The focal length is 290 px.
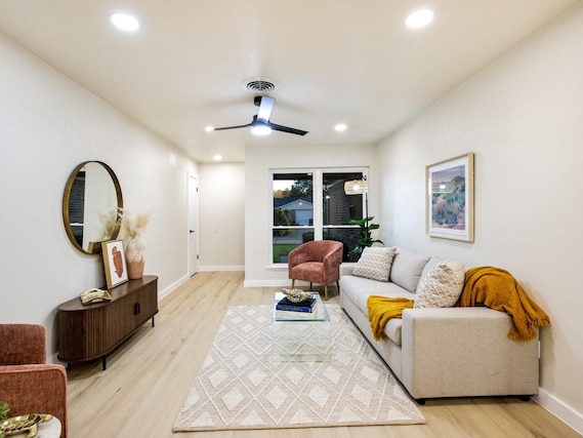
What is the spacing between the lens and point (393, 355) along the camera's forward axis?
2.35 metres

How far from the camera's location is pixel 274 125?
10.4 feet

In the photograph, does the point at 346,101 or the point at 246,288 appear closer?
the point at 346,101

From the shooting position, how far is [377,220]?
532cm

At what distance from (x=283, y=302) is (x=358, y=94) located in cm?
225

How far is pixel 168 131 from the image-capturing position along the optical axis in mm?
4287

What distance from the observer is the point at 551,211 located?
2031 mm

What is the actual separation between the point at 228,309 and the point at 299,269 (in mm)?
1264

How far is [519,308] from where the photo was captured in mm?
2094

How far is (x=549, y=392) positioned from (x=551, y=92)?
6.57ft

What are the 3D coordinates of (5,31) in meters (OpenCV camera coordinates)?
(-1.95, -1.28, 1.91)

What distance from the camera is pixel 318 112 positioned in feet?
11.8

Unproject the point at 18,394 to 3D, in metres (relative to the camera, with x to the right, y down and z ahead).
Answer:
(-1.20, 0.77, 1.24)

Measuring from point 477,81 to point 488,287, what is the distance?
5.91 feet

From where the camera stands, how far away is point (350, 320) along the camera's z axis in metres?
3.63

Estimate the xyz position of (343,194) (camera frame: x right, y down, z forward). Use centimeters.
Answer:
(94, -45, 542)

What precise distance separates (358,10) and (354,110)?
5.89 feet

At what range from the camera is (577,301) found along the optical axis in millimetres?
1880

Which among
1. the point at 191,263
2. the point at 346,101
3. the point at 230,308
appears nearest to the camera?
the point at 346,101

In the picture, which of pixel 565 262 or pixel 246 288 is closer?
pixel 565 262

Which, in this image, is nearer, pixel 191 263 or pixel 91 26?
pixel 91 26

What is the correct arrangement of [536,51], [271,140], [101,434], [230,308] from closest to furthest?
1. [101,434]
2. [536,51]
3. [230,308]
4. [271,140]

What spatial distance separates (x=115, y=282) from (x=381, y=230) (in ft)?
13.5
